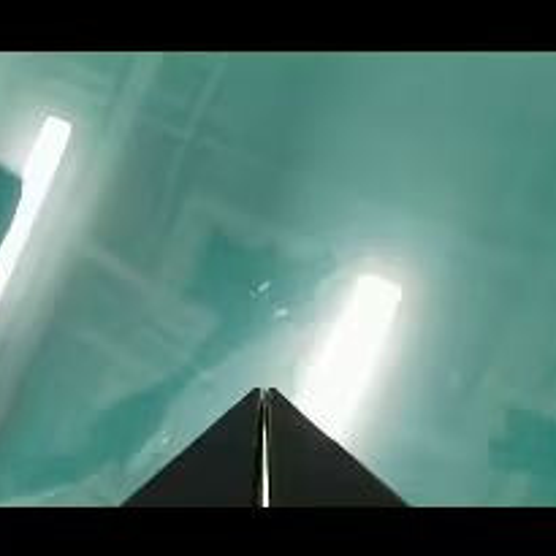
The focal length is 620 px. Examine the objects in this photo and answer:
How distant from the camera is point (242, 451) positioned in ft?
0.404

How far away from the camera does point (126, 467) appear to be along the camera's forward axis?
1.795 feet

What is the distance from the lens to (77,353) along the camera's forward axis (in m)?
0.590

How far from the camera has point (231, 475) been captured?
0.112m

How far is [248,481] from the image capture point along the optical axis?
0.124 metres

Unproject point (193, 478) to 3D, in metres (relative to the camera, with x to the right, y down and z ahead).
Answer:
(-0.015, 0.036, 0.110)

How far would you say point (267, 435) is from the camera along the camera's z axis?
0.464 feet

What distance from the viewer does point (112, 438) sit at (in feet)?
1.830

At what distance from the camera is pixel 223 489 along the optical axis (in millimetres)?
107

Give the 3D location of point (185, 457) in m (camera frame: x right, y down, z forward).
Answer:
(-0.018, 0.035, 0.120)

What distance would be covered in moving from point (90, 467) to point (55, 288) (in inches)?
7.19

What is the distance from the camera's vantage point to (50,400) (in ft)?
1.944

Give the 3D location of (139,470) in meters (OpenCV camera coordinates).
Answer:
(-0.124, 0.173, 0.542)
